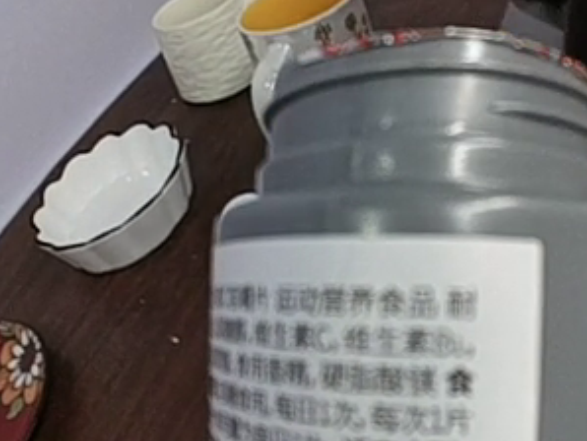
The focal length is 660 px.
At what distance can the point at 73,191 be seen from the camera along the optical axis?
0.55 metres

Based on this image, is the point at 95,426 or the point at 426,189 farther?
the point at 95,426

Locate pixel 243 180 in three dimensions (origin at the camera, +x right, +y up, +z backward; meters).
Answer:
(-0.039, 0.031, -0.519)

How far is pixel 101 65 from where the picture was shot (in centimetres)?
73.6

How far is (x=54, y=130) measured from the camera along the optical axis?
0.69 m

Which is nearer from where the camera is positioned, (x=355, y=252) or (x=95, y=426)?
(x=355, y=252)

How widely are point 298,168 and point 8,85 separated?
66.2 centimetres

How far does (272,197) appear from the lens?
6.4 centimetres

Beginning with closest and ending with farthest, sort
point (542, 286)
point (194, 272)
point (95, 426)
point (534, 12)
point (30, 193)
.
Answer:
point (542, 286), point (534, 12), point (95, 426), point (194, 272), point (30, 193)

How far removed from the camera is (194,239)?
0.49 m

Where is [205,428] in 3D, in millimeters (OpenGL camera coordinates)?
(-53, -118, -368)

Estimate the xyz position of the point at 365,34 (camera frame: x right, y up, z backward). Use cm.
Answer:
(4.6, 12.6, -43.6)

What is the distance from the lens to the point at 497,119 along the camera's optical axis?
6.0 cm

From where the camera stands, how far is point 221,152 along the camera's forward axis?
0.56 metres

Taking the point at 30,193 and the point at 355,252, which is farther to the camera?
the point at 30,193

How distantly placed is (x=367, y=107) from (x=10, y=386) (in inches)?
18.02

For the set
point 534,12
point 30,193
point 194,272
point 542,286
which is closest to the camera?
point 542,286

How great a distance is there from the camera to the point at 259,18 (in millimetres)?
465

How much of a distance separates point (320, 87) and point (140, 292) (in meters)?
0.43

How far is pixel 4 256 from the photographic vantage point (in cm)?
58.5

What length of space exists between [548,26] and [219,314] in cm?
25.5

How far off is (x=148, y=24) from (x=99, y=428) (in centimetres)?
54.0
